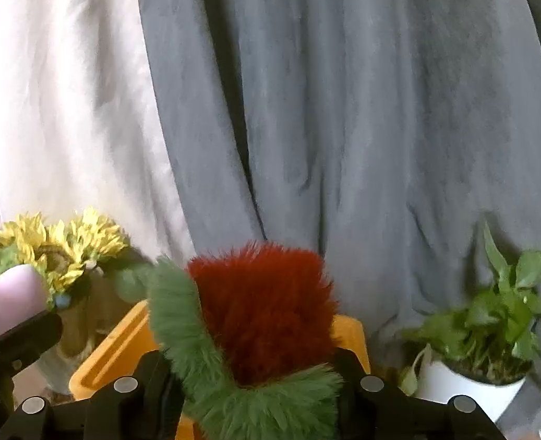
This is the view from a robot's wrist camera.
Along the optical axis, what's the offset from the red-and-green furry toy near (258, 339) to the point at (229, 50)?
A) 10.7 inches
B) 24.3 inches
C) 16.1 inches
A
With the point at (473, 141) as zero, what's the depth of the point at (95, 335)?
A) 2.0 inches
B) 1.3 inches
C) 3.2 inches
C
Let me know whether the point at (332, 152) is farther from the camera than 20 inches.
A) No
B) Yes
A
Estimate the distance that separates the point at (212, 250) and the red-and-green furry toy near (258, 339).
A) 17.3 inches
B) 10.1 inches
A
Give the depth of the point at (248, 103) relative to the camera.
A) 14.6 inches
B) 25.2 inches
A
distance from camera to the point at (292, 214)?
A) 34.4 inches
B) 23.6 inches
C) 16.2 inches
C
